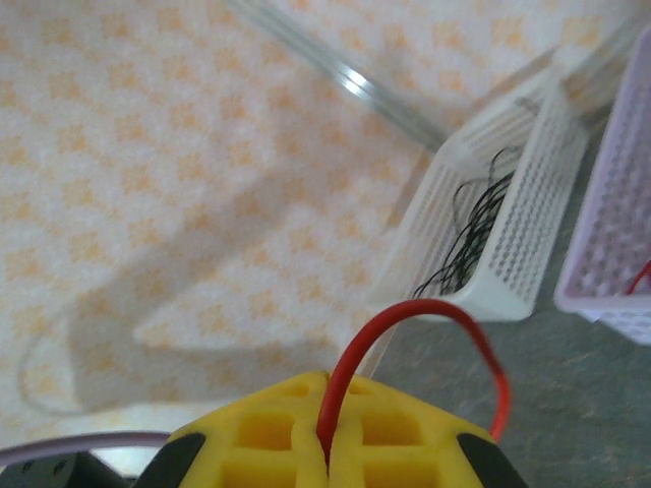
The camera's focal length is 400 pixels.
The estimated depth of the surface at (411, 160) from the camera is 84 cm.
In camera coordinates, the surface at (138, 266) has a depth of 68 cm.
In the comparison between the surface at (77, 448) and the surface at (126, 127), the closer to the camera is the surface at (77, 448).
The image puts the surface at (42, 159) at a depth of 65 cm.
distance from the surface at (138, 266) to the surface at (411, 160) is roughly 57 cm
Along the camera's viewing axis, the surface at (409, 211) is 66 cm out.
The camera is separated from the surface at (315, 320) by 76 cm.
